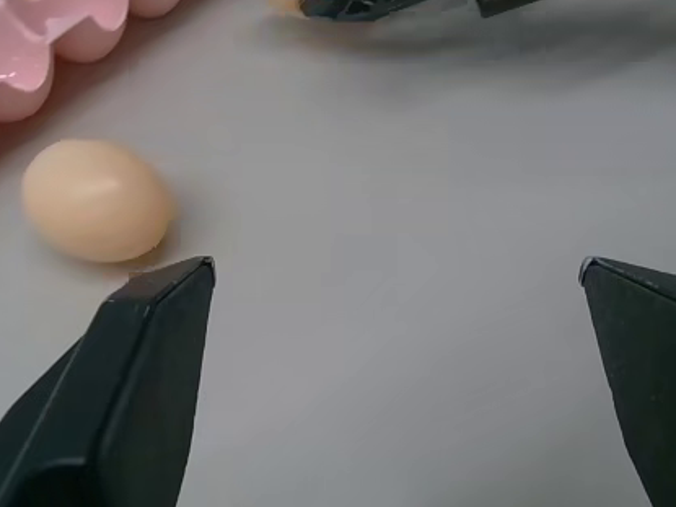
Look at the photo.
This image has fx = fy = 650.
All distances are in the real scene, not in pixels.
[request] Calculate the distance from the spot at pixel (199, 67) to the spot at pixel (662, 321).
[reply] The vector from the spot at pixel (199, 67) to the spot at pixel (662, 321) has a length of 9.8in.
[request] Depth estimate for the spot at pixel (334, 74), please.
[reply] Looking through the camera, the spot at pixel (334, 74) is about 10.9in away.
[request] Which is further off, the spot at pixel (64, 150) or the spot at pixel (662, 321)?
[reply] Of the spot at pixel (64, 150) and the spot at pixel (662, 321), the one farther from the camera is the spot at pixel (64, 150).
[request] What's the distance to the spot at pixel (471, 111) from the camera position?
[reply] The camera depth at the spot at pixel (471, 111) is 10.0in.
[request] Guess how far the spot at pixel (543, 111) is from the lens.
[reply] From the lens, the spot at pixel (543, 111) is about 10.0in away.
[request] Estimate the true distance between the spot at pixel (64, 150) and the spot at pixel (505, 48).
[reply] Taking depth into account, the spot at pixel (64, 150) and the spot at pixel (505, 48) are 7.5in apart.
